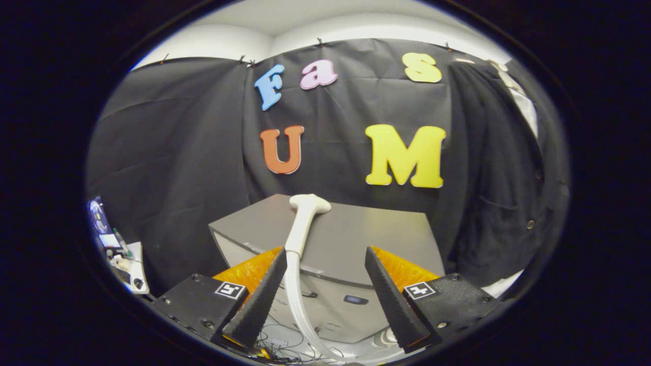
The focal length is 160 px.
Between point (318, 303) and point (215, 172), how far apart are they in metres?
0.930

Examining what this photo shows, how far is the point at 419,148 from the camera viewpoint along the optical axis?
630 millimetres

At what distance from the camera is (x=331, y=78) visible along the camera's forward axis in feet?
2.228

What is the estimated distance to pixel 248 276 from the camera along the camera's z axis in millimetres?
89

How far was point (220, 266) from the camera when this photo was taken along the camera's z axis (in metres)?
0.770

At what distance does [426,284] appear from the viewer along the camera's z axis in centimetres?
6.8

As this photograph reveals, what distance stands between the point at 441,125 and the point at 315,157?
651 mm

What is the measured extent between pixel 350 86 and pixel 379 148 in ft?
1.306

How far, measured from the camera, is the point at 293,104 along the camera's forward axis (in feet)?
2.628

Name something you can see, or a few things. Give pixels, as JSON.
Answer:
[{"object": "white hose", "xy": [294, 290]}, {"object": "dark garment", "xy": [498, 168]}]

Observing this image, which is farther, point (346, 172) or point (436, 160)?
point (346, 172)

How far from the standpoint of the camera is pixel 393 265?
11.0 centimetres

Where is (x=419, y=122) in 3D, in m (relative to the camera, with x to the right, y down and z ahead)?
(0.401, -0.324, 0.601)

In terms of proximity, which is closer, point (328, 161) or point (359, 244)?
point (359, 244)

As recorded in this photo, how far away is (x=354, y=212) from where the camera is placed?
1.466ft

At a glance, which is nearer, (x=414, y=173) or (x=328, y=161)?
(x=414, y=173)

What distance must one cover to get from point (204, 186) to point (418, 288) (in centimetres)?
102.4

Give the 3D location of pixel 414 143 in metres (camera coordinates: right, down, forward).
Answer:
(0.374, -0.217, 0.633)
